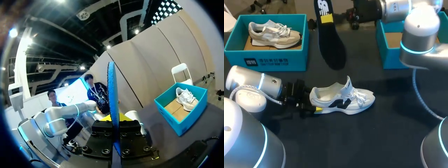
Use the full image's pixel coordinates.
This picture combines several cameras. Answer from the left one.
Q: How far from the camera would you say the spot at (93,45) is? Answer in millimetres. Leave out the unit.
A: 3853
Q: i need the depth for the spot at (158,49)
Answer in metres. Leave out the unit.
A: 1.37
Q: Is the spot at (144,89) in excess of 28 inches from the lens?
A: Yes
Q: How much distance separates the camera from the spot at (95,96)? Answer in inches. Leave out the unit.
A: 65
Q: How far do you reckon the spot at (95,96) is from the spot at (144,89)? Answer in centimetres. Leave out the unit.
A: 116
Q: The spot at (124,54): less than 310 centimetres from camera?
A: Yes
